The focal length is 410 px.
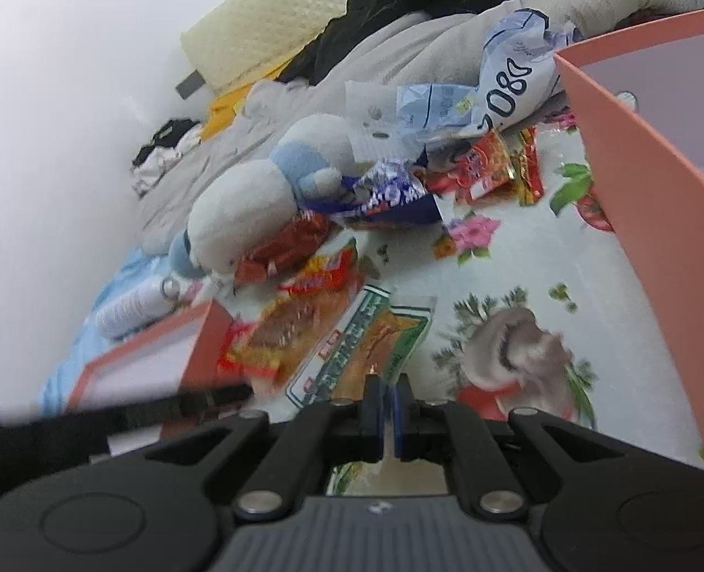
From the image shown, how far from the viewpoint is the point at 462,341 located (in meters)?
0.247

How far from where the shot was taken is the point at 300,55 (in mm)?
1029

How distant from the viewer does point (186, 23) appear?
1.605 metres

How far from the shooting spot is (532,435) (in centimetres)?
7.5

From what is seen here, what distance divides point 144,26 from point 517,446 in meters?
2.318

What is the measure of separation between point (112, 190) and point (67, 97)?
539mm

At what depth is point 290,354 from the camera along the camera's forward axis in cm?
32.3

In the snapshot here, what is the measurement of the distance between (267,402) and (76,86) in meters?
2.042

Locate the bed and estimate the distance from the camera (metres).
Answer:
[520, 253], 0.269 metres

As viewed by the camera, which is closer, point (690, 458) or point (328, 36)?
point (690, 458)

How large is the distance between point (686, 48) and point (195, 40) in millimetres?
2014

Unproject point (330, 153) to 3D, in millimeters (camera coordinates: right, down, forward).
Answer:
(-24, -142, 427)

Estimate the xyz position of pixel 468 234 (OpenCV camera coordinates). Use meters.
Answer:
(0.091, -0.040, 0.312)

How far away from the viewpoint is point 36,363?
3.547 ft

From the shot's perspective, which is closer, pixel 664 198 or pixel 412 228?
pixel 664 198

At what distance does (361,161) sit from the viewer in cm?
40.8

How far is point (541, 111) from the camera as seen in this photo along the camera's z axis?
37.2 cm

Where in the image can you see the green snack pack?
(370, 341)
